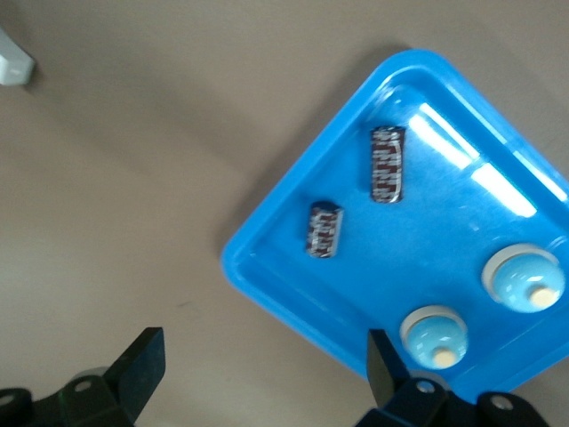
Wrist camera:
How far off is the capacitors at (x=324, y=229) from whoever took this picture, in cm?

About 31 centimeters.

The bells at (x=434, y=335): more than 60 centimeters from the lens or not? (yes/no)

No.

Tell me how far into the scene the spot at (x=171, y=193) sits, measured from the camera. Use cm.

About 34 centimeters.

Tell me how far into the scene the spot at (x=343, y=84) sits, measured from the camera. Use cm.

About 29 centimeters.

